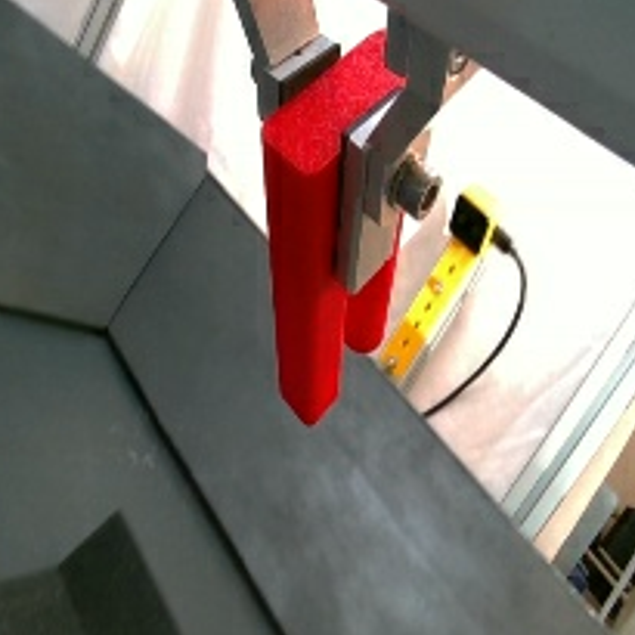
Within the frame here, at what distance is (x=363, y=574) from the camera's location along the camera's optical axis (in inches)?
15.30

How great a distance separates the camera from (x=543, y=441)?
492 mm

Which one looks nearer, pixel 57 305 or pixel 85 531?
pixel 85 531

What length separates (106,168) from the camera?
1.622 feet

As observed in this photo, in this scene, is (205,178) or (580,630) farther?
(205,178)

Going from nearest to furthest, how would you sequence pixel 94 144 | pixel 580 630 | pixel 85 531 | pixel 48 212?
1. pixel 85 531
2. pixel 580 630
3. pixel 48 212
4. pixel 94 144

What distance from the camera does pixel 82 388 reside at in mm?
409

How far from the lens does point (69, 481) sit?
327mm

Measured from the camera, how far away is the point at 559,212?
53.9 cm

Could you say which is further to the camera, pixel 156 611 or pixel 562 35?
pixel 156 611

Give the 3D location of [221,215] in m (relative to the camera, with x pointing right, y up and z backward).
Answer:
(-0.118, 0.094, -0.590)

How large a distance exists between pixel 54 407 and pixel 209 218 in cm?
27.0

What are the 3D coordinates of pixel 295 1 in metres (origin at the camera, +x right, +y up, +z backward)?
(-0.006, 0.062, -0.127)

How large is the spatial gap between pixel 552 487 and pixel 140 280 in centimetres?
44.9

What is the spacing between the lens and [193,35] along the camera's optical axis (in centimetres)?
82.4

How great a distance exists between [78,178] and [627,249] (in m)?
0.553

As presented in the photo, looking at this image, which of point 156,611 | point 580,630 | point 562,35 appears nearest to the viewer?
point 562,35

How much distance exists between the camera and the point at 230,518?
0.400 metres

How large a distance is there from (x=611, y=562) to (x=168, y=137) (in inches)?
136.69

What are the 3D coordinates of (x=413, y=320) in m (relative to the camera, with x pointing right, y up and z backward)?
(0.108, -0.003, -0.551)

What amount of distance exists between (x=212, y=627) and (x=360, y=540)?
0.133m

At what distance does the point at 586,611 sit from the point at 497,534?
7.8 cm

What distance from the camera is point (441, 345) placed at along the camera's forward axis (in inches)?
22.89
